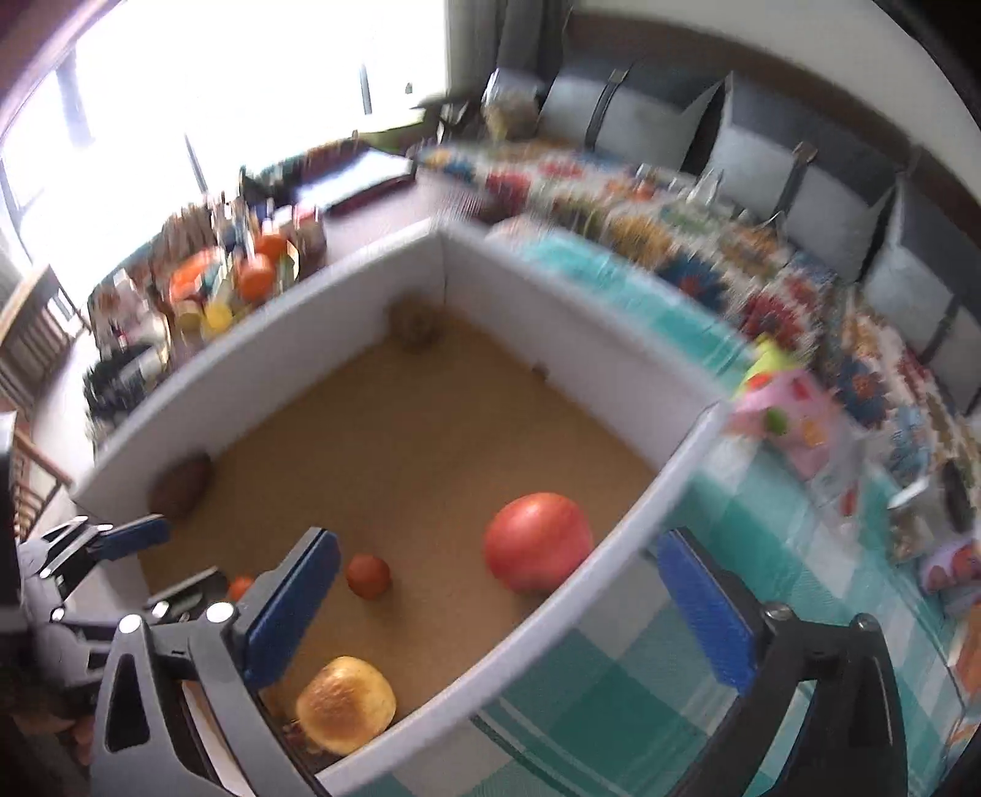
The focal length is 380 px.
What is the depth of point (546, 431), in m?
0.307
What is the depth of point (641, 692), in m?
0.200
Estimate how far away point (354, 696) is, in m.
0.163
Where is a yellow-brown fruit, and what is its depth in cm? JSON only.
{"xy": [347, 704], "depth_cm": 15.6}
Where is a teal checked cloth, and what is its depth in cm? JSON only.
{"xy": [767, 552], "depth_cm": 24.8}
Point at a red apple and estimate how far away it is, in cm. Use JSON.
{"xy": [538, 550], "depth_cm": 20.0}
